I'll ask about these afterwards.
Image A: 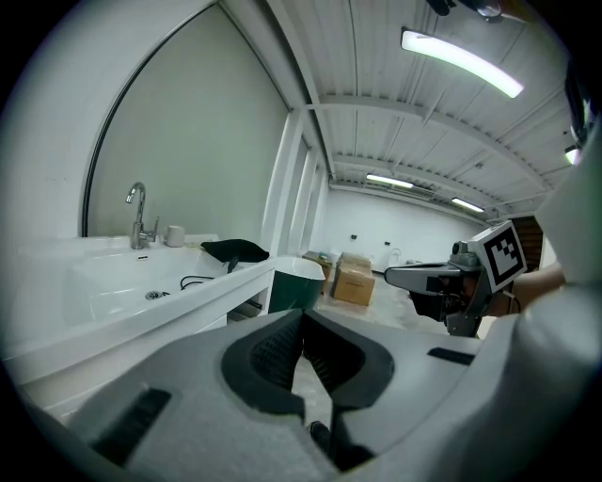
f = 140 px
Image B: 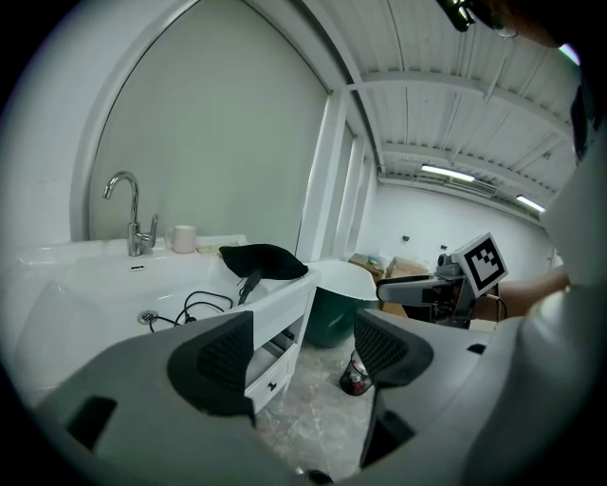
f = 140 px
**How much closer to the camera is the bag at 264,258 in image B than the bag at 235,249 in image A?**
18 cm

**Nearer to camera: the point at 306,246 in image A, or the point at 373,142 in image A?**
the point at 373,142 in image A

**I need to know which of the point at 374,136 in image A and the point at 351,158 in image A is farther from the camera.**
the point at 351,158 in image A

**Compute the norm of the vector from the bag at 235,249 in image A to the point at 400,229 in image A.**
479 cm

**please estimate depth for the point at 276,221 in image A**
168 cm

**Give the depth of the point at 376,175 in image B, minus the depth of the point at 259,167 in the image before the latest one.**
211 cm

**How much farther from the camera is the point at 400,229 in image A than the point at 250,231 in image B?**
300 cm

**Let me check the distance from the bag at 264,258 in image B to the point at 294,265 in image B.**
10 cm

